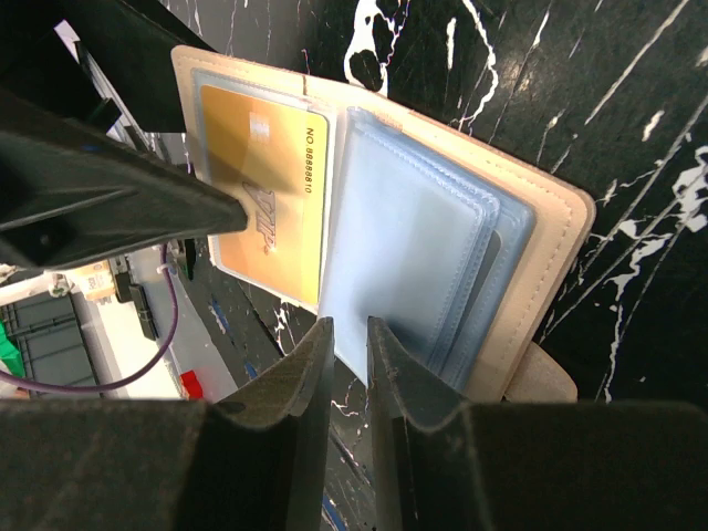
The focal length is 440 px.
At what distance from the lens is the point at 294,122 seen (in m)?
0.149

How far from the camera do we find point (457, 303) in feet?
0.385

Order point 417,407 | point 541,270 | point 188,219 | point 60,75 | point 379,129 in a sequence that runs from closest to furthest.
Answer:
point 417,407
point 541,270
point 379,129
point 188,219
point 60,75

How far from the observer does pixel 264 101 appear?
0.150m

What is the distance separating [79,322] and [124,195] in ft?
9.522

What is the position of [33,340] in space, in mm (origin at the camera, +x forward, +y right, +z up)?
(2409, -1802, -394)

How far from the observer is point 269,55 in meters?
0.182

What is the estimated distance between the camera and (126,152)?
134 millimetres

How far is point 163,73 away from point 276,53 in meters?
0.046

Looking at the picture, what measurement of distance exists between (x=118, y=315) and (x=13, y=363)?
0.569m

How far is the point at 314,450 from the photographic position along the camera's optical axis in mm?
78

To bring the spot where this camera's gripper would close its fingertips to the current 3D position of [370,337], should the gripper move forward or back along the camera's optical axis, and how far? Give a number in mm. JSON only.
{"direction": "back", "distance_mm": 25}

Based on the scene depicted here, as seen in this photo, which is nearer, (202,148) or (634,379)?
(634,379)

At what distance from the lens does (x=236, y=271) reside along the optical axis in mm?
207

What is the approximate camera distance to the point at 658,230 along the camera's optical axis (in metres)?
0.081

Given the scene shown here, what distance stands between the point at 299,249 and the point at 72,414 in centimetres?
14.8

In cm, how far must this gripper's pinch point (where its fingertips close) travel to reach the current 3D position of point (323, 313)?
3.5

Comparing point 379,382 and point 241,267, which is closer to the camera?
point 379,382

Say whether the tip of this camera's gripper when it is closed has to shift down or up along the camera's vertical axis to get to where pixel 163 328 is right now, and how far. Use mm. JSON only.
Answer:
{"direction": "down", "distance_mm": 79}

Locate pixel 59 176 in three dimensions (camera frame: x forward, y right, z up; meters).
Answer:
(0.136, -0.094, 0.030)

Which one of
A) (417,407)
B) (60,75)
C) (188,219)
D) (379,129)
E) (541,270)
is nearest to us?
(417,407)

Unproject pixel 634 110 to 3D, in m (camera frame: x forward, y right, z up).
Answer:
(0.079, 0.052, 0.029)

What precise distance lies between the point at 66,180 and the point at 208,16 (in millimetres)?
135

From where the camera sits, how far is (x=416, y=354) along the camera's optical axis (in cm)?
13.7

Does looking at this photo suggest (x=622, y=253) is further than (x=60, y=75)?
No

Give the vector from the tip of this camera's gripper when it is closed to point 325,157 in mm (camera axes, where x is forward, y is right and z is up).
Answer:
(1, -8, 59)

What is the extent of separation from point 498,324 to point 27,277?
1541 mm
